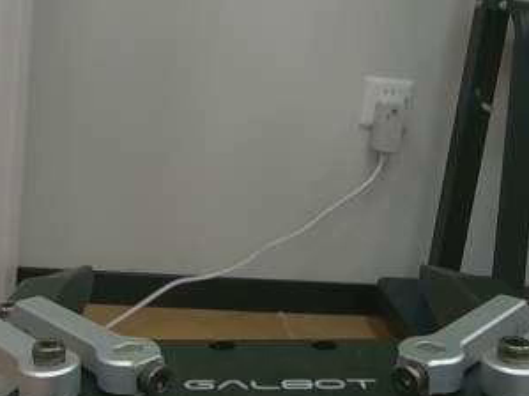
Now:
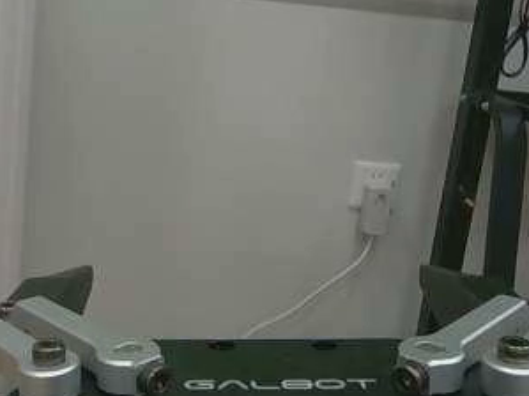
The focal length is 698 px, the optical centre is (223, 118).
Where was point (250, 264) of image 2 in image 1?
[258, 185]
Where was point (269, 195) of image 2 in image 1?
[279, 112]
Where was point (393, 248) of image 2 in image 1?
[405, 170]
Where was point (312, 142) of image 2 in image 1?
[322, 57]
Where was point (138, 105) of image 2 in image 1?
[144, 14]
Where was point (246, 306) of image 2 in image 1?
[255, 229]
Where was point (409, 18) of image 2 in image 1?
out of view
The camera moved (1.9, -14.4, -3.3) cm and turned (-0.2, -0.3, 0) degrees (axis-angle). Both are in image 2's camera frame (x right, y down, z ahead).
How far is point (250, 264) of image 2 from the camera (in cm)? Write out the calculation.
Match in image 1: (258, 185)
Lens distortion: small
Without the rotation = (258, 185) rotated by (0.2, 0.3, 0) degrees = (262, 183)
Shift in y = 183 - 264 = -81 px
Pixels from centre = 183 - 118 = 65 px
Depth = (focal length * move down - pixels from centre * move ahead) / shift = (698 * (-14.4) - 65 * (-3.3)) / (-81) = (-10051.2 - (-214.5)) / (-81) = -9836.7 / (-81) = 121.4 cm
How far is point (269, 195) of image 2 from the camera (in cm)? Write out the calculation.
Match in image 1: (279, 112)
Lens distortion: small
Without the rotation = (279, 112) rotated by (0.2, 0.3, 0) degrees = (283, 110)
Shift in y = 110 - 195 = -85 px
Pixels from centre = 110 - 118 = -8 px
Depth = (focal length * move down - pixels from centre * move ahead) / shift = (698 * (-14.4) - (-8) * (-3.3)) / (-85) = (-10051.2 - 26.4) / (-85) = -10077.6 / (-85) = 118.6 cm
